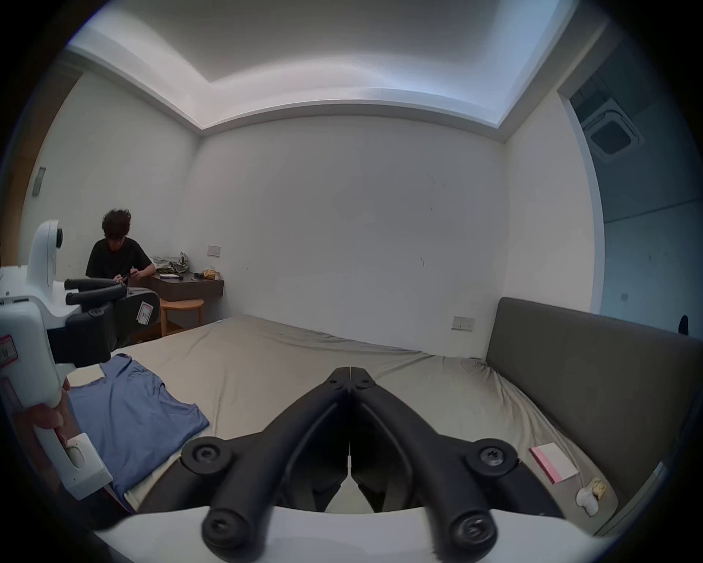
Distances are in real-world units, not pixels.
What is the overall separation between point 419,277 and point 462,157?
1.05m

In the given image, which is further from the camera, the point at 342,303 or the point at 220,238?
the point at 220,238

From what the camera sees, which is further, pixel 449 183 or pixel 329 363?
pixel 449 183

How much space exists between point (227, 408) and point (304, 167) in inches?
65.73

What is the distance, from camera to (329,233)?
1.49 m

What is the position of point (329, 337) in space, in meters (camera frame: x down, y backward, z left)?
(0.398, -1.466, 0.162)

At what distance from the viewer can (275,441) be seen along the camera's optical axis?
0.05m

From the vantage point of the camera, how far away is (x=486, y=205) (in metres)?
1.30

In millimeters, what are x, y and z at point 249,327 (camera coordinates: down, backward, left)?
(318, -1331, 717)

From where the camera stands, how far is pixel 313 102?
4.386 feet

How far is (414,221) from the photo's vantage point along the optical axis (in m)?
1.39

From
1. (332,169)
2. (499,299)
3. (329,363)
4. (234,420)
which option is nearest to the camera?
(234,420)

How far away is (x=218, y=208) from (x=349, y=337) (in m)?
1.68

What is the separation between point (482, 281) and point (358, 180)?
1183 millimetres

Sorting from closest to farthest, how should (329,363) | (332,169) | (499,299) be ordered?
(329,363) < (499,299) < (332,169)

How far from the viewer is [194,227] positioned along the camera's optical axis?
1.71 m

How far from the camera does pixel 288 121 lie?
5.011 feet

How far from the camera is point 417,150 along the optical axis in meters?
1.37

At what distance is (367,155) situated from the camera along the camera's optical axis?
1.43m

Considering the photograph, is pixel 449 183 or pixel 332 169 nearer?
pixel 449 183

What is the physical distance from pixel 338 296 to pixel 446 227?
0.92 m

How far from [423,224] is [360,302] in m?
0.72

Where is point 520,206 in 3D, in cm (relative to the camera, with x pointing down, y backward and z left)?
(-54.7, -112.4, -122.8)
